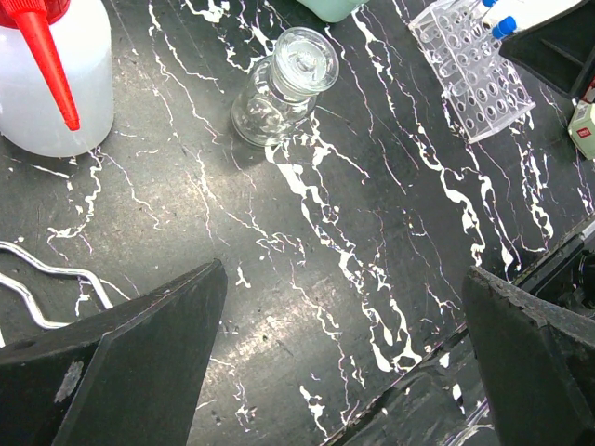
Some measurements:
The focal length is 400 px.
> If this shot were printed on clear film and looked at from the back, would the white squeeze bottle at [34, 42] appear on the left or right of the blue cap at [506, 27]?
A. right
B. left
A
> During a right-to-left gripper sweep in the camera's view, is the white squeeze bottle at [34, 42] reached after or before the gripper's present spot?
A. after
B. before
A
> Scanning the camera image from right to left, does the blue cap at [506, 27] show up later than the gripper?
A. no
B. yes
A
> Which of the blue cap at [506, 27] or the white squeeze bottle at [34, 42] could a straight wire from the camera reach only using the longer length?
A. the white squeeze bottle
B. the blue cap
B
